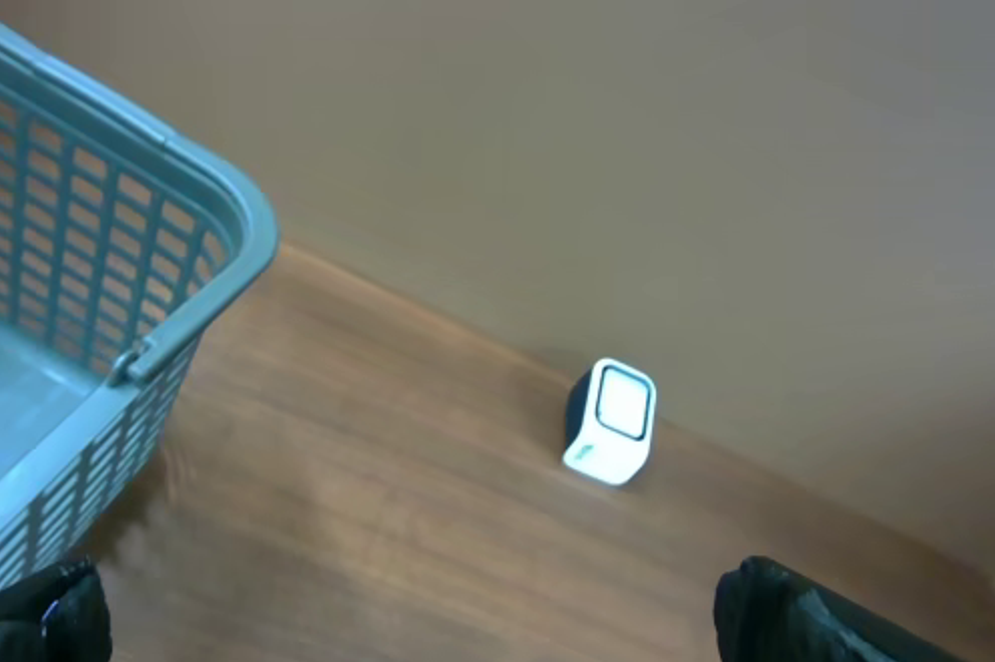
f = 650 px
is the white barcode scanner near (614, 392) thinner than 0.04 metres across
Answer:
no
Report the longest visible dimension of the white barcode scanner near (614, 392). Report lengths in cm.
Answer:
approximately 14.2 centimetres
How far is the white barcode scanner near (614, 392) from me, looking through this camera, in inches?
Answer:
approximately 30.5 inches
